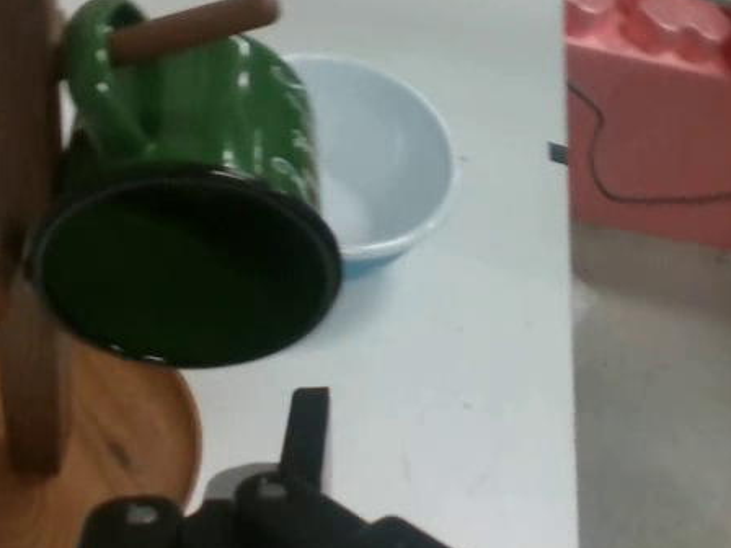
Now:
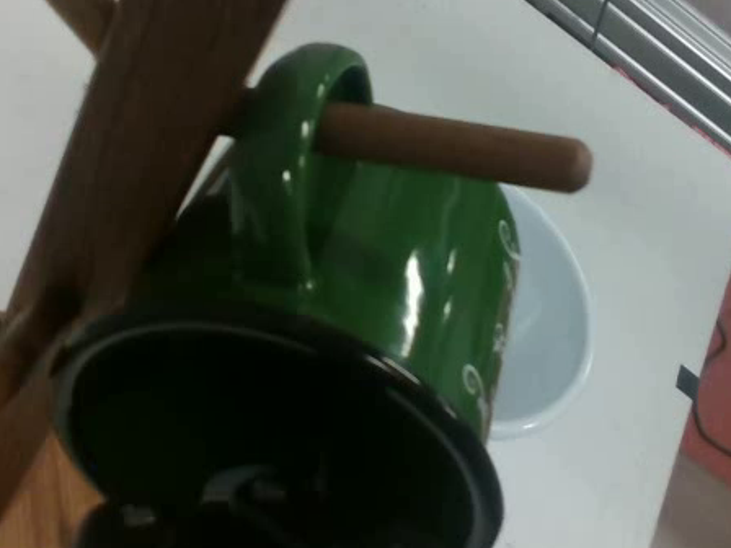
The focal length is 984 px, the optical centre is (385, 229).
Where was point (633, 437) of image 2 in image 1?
[528, 212]
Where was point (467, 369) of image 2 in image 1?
[275, 160]
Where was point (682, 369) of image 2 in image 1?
[550, 144]
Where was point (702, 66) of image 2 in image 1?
out of view
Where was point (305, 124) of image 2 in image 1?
[100, 52]
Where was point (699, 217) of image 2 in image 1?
[522, 21]
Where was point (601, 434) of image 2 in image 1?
[501, 220]
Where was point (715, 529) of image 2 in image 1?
[685, 278]
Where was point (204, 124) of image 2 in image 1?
[37, 80]
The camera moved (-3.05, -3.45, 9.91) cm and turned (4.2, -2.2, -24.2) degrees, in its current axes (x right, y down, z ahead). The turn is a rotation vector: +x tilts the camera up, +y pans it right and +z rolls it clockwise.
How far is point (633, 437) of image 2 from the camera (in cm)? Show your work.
Same point in image 1: (528, 212)
Lens distortion: small
Corrected for the turn = (528, 212) rotated by (-4.2, 2.2, 24.2) degrees = (546, 351)
Parallax in x = 546 - 633 = -87 px
Pixels from centre = 546 - 385 = 161 px
Depth = (focal length * move right - pixels from centre * move ahead) / parallax = (984 * (-3.05) - 161 * 9.91) / (-87) = (-3001.2 - 1595.51) / (-87) = -4596.71 / (-87) = 52.8 cm
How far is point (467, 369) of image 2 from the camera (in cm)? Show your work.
Same point in image 1: (275, 160)
Lens distortion: small
Corrected for the turn = (275, 160) rotated by (-4.2, 2.2, 24.2) degrees = (335, 199)
Parallax in y = 199 - 369 = -170 px
Pixels from centre = 199 - 229 = -30 px
Depth = (focal length * move down - pixels from centre * move ahead) / parallax = (984 * (-3.45) - (-30) * 9.91) / (-170) = (-3394.8 - (-297.3)) / (-170) = -3097.5 / (-170) = 18.2 cm
